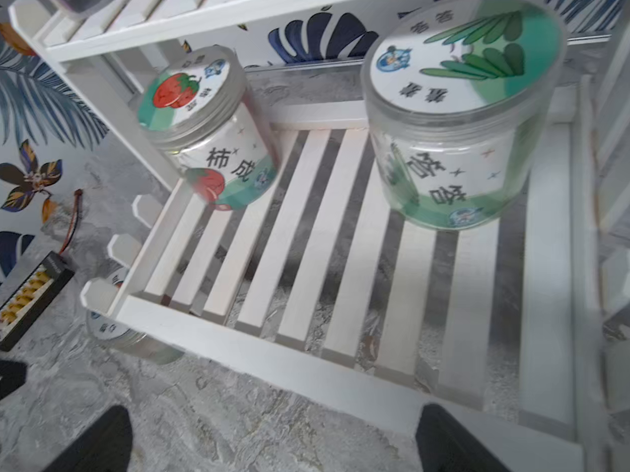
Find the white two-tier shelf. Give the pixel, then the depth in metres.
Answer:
(359, 275), 0.217 metres

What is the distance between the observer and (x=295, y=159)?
11.31 inches

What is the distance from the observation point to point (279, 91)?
56.2 cm

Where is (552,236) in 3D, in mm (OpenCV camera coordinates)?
(125, 0, 196)

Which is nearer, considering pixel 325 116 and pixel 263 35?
pixel 325 116

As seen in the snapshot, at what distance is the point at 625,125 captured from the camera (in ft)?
0.559

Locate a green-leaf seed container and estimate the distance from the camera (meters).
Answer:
[463,109], 0.146 meters

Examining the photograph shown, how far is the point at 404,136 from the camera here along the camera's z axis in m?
0.162

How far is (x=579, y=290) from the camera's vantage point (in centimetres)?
16.9

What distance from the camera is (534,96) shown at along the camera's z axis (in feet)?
0.480

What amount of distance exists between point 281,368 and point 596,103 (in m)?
0.221

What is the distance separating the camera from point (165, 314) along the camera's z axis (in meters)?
0.230

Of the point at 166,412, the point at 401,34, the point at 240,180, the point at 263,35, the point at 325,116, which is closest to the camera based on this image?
the point at 401,34

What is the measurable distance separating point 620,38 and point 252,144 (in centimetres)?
20.3

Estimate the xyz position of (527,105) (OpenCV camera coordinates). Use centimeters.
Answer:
(8.5, -5.0, 14.7)

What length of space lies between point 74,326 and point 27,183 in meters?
0.350

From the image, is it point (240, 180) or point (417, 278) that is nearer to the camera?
point (417, 278)

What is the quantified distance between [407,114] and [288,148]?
156 mm

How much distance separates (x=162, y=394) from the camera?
35.2 cm
